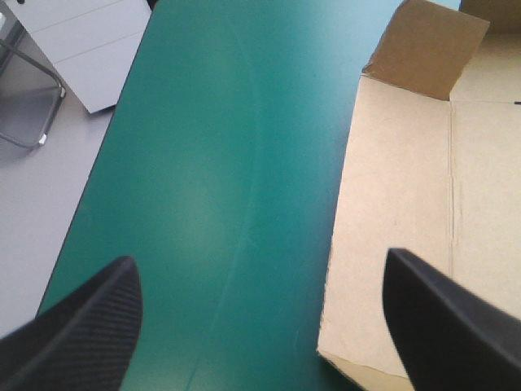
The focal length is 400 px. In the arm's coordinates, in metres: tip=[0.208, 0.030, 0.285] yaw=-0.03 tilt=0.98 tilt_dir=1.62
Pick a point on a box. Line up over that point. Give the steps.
Box: pixel (431, 183)
Going straight down, the gripper lands at: (302, 386)
Offset right in the image ≈ 0.133 m
Offset up in the image ≈ 0.158 m
Image right, in the arm's axes = (cos(yaw), sin(yaw)) = (cos(-0.03), sin(-0.03)) = (1.000, -0.030)
Image up, in the arm's axes = (-sin(yaw), cos(yaw)) = (0.030, 1.000)
Move = offset right * image right + offset up * image up = 0.133 * (1.000, -0.030) + 0.158 * (0.030, 1.000) = (0.138, 0.154) m
New position = tip + move = (0.208, 0.030) + (0.138, 0.154) = (0.346, 0.184) m
Length of the move = sqrt(0.138^2 + 0.154^2) = 0.207 m
Lined up before the move (within 0.02 m)? 0.207 >= 0.02, so no
